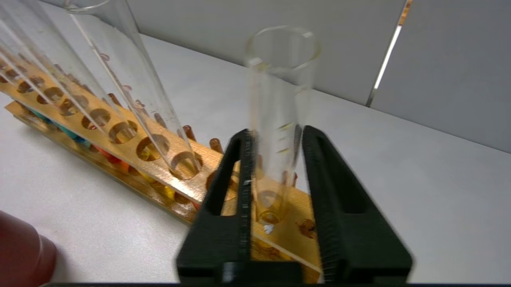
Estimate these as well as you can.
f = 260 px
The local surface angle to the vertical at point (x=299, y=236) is 87 degrees.
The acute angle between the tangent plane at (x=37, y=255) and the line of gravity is 6 degrees.
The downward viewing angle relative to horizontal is 52 degrees.
